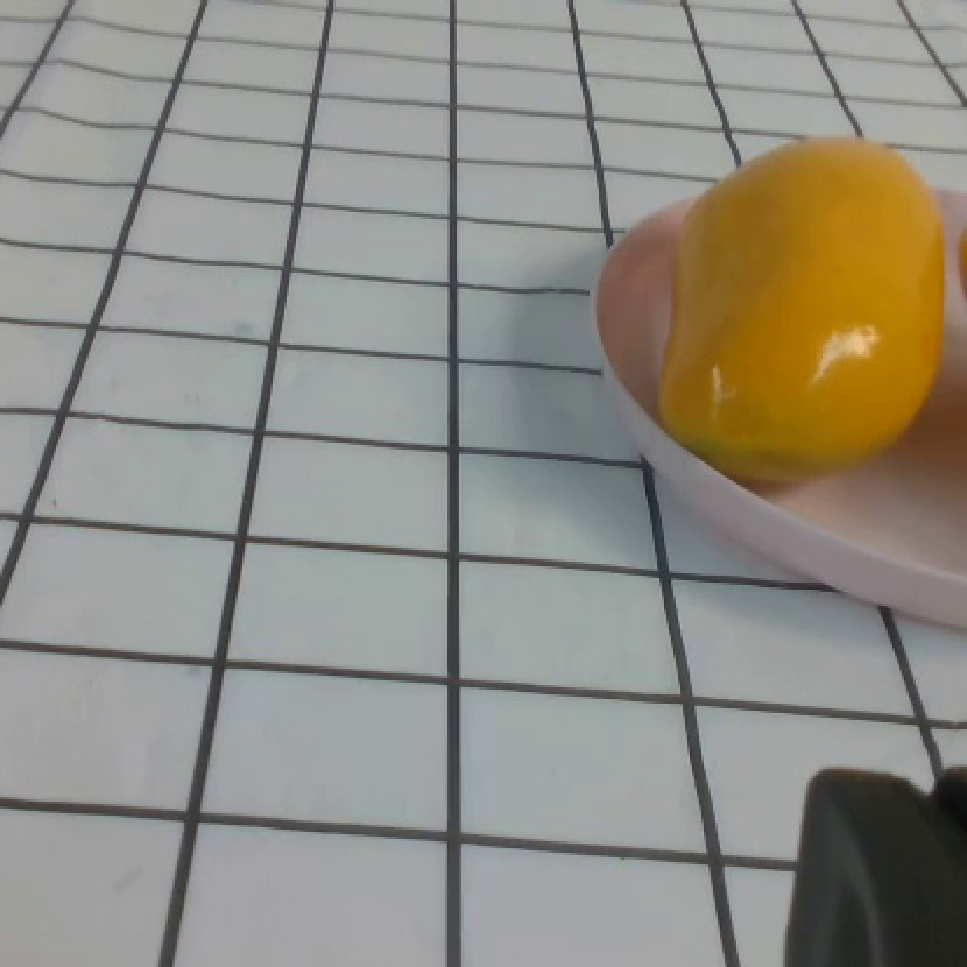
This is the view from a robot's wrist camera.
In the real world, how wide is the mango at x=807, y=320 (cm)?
6.1 cm
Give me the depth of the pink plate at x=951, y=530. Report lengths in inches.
13.3 in
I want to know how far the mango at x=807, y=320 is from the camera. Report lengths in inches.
12.0 in
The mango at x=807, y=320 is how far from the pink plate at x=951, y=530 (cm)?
7.0 cm
